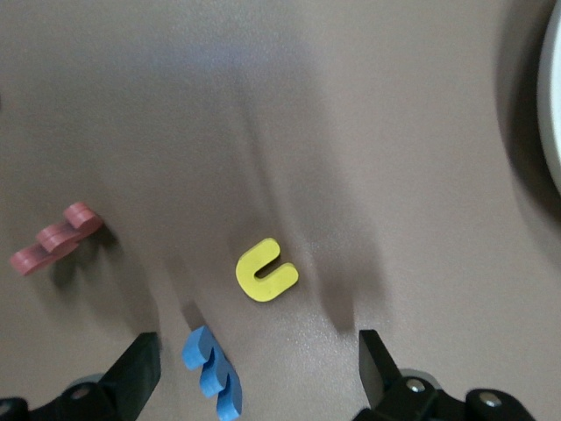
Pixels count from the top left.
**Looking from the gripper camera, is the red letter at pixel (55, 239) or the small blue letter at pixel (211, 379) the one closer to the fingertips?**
The small blue letter

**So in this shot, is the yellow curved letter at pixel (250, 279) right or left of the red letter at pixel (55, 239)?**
Right

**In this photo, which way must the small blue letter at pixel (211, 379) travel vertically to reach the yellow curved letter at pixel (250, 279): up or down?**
Up

